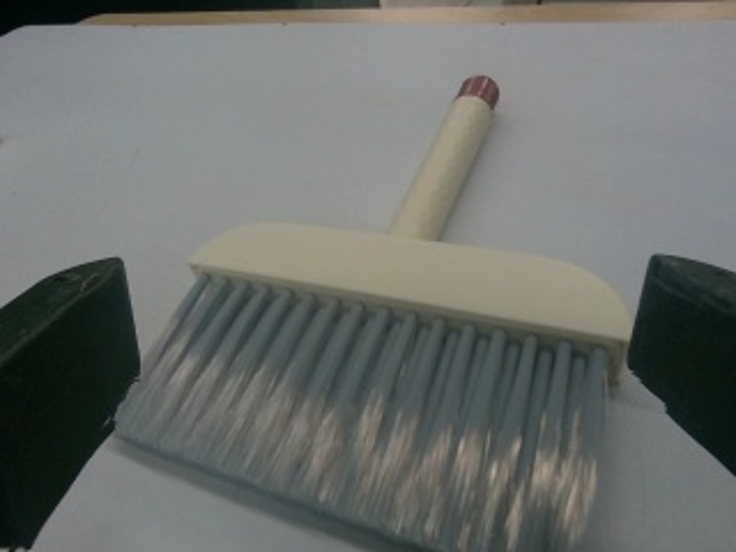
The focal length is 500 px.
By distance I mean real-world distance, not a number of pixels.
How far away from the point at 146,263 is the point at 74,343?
0.178 m

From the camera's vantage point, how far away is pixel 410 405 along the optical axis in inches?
6.00

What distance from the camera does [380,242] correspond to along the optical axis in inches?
7.52

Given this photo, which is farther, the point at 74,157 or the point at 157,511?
the point at 74,157

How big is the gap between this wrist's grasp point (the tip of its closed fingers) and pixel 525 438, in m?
0.063

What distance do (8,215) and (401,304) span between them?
10.11 inches

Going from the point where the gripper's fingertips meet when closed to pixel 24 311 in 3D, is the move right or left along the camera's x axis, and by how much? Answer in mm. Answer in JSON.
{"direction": "left", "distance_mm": 52}

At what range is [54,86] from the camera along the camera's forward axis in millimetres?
439

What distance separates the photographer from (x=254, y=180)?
0.902 ft

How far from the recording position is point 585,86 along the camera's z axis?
299mm

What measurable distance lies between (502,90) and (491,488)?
25.0 cm

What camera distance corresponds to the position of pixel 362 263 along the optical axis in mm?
185

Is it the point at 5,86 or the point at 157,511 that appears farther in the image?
the point at 5,86

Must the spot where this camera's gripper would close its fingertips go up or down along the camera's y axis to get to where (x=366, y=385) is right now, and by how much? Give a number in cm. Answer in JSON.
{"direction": "down", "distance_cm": 2.9}

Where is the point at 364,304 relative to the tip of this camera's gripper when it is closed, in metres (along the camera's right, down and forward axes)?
(-0.005, 0.004, 0.064)

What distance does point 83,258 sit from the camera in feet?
0.802

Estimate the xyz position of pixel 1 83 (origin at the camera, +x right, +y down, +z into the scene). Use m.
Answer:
(-0.354, -0.186, 0.464)

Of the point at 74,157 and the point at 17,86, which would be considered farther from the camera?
the point at 17,86

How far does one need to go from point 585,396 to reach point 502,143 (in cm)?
16.0

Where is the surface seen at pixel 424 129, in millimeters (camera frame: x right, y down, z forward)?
(32, -84, 289)

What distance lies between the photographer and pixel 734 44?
0.312 metres

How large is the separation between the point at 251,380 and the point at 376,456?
50mm

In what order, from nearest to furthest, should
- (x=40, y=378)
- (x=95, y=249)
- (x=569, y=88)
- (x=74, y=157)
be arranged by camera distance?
(x=40, y=378) → (x=95, y=249) → (x=569, y=88) → (x=74, y=157)

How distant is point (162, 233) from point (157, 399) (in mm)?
104

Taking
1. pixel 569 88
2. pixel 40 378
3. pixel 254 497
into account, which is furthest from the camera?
pixel 569 88

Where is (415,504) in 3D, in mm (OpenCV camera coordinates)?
(13, 63, 139)

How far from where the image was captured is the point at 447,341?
165mm
